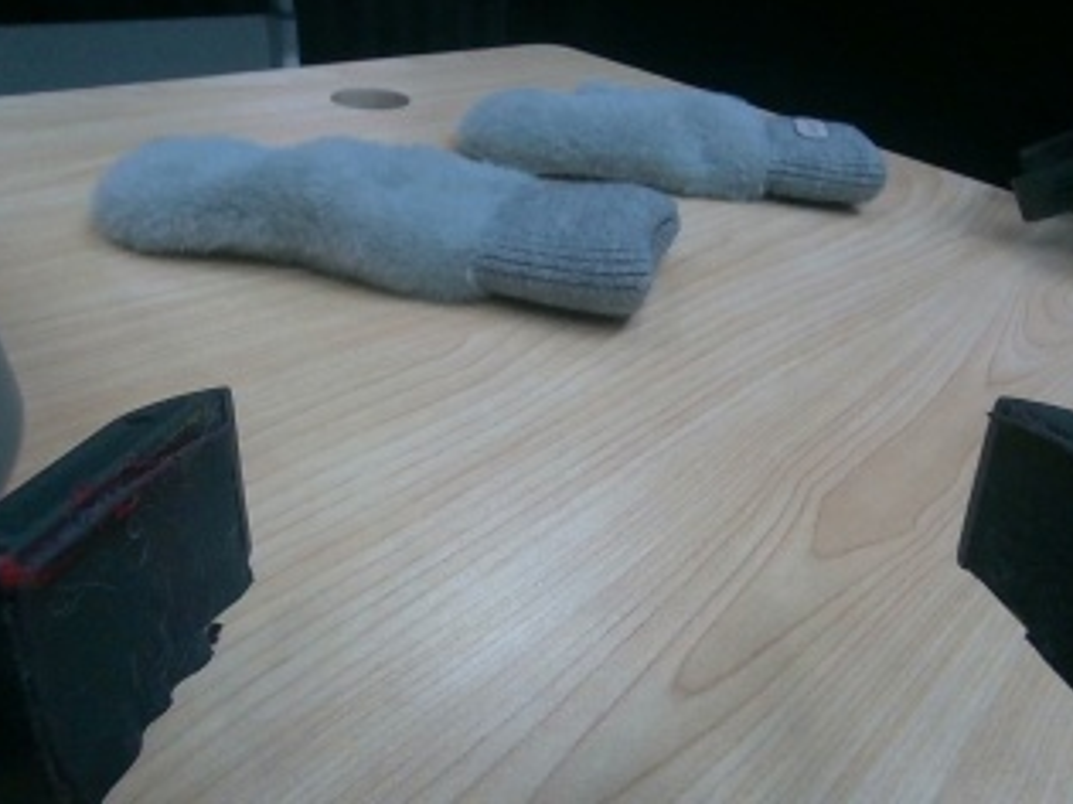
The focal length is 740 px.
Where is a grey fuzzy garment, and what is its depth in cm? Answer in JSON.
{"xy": [410, 219], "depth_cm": 27.2}
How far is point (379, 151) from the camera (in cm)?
29.8
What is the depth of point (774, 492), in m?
0.207
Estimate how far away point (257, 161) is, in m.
0.279
